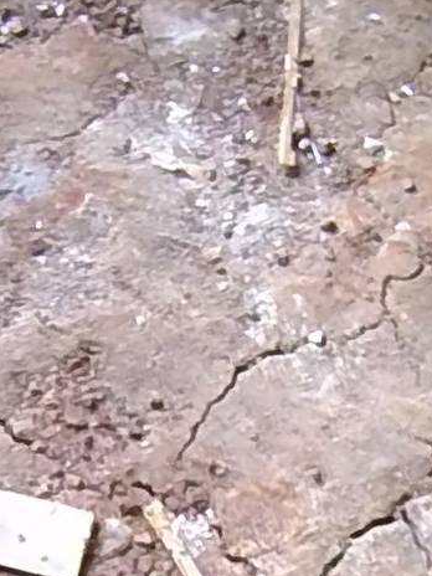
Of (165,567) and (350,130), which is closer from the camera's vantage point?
(165,567)

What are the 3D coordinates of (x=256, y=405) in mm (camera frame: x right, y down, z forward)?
(29, 82, 565)

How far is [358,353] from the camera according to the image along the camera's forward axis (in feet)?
1.901

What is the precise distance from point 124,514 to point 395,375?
0.693 feet

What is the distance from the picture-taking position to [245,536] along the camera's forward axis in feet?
1.750

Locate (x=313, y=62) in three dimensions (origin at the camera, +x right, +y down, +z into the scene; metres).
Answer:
(0.087, -0.201, 0.685)

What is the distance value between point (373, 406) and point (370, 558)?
0.100 meters

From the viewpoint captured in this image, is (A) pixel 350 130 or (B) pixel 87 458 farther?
(A) pixel 350 130

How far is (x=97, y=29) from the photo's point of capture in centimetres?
68.6

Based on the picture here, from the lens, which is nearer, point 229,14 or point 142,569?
point 142,569

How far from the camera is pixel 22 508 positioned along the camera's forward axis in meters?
0.533

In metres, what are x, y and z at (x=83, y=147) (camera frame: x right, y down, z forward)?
(-0.108, -0.117, 0.648)

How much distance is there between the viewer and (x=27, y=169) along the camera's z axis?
2.103 feet

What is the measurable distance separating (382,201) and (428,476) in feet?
0.712

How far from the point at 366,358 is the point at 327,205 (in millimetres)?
134

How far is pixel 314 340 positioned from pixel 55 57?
33.1cm

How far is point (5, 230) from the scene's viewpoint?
24.47 inches

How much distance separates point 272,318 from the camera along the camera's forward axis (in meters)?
0.592

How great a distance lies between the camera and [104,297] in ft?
1.952

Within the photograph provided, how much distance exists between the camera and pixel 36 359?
579mm

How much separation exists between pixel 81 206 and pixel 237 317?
0.504ft
